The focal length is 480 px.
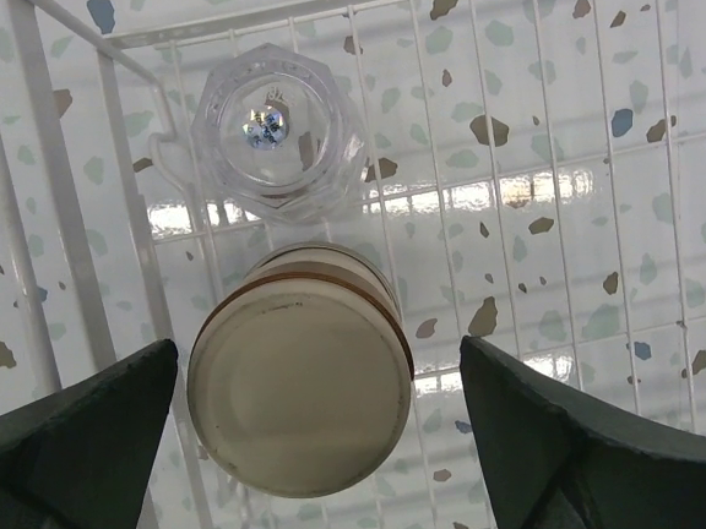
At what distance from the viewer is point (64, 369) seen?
0.860ft

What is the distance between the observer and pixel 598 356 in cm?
27.0

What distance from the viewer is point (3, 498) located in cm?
6.9

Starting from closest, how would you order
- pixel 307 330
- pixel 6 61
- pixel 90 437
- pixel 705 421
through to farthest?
pixel 90 437
pixel 307 330
pixel 6 61
pixel 705 421

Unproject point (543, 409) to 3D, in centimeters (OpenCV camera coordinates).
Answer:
(3.6, 2.7, 8.9)

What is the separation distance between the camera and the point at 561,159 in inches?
10.13

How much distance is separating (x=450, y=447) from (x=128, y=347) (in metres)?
0.19

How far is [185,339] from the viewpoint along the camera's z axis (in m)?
0.26

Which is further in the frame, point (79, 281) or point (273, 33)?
point (273, 33)

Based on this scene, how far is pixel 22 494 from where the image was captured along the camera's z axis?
0.07 m

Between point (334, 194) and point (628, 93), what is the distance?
19.5cm

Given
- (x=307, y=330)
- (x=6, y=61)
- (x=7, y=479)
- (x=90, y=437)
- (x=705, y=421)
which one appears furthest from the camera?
(x=705, y=421)

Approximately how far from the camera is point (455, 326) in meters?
0.27

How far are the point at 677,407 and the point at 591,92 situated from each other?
0.18 m

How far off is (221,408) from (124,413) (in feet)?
0.10

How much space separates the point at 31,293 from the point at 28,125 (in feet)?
0.58

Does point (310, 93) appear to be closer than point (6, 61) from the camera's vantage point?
Yes

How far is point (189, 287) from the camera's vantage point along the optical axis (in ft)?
0.85

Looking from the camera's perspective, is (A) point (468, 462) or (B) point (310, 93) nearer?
(B) point (310, 93)

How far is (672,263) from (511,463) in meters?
0.22

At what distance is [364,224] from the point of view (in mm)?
258

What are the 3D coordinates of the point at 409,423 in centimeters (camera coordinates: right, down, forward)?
(3.2, 9.0, 27.1)

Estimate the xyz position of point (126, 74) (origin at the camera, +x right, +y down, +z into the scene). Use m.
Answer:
(-0.118, -0.099, 0.245)
